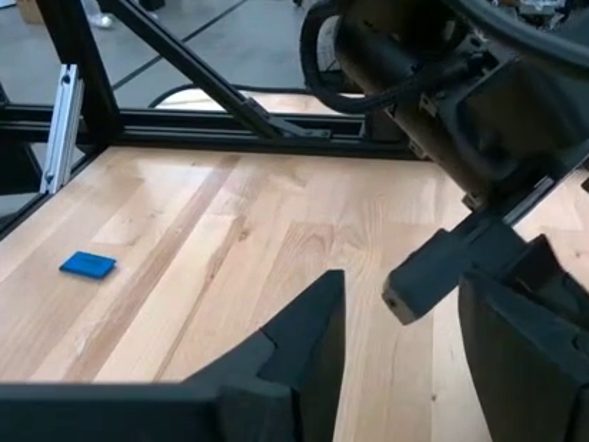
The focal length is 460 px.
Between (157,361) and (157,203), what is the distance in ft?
0.676

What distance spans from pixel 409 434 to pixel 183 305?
0.668 ft

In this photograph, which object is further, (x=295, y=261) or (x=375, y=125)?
(x=375, y=125)

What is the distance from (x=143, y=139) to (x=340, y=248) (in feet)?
1.072

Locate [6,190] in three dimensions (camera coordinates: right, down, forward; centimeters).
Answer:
(-119.9, -12.9, 210.2)

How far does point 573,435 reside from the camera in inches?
2.22

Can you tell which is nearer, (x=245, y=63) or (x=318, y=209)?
(x=318, y=209)

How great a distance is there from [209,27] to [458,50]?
163.87 inches

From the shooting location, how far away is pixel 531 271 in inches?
6.93

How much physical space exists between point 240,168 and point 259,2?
4598 mm

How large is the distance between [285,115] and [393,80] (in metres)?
0.404

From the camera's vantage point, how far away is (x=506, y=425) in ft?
0.251

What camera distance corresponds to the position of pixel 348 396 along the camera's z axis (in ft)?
1.003

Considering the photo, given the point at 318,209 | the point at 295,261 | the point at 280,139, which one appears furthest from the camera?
the point at 280,139

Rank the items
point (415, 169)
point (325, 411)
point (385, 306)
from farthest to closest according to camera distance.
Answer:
point (415, 169) → point (385, 306) → point (325, 411)

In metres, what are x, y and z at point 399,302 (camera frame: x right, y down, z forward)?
(0.042, 0.032, 0.179)

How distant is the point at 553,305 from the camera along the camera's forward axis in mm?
180

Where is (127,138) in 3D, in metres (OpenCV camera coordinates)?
(-0.210, -0.106, 0.619)

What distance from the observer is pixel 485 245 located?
0.583 ft

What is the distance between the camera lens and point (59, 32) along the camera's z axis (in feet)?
1.773

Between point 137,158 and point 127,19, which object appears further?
point 137,158

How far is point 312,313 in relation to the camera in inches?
3.18

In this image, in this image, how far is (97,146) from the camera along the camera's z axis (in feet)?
2.033
